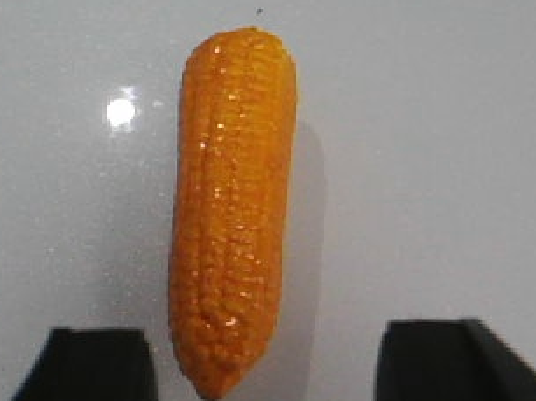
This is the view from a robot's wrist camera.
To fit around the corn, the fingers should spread 37 millimeters.
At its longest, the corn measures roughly 132 millimeters.
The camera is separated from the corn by 310 millimeters.
